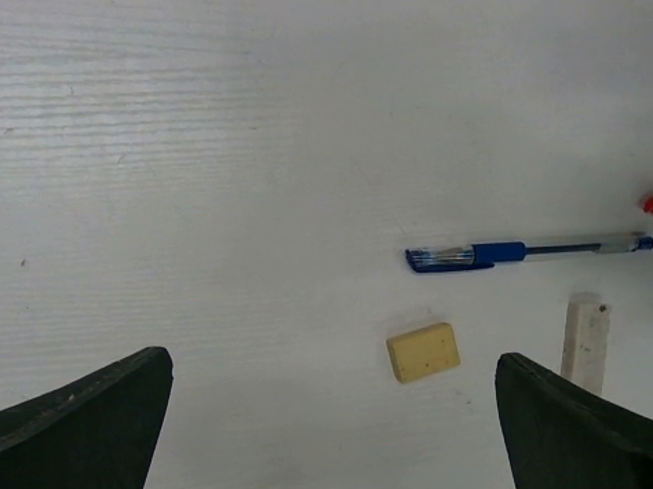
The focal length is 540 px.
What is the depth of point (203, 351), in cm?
25.0
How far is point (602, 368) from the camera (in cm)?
29.3
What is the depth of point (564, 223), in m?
0.293
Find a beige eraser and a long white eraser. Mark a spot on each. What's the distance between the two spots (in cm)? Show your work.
Beige eraser: pixel (423, 353), depth ≈ 26.5 cm
Long white eraser: pixel (584, 342), depth ≈ 28.9 cm
Gap across the image ≈ 9.1 cm
Depth gap = 28.9 − 26.5 = 2.4 cm
Total distance = √(gap across the image² + depth gap²) = √(9.1² + 2.4²) = 9.4 cm
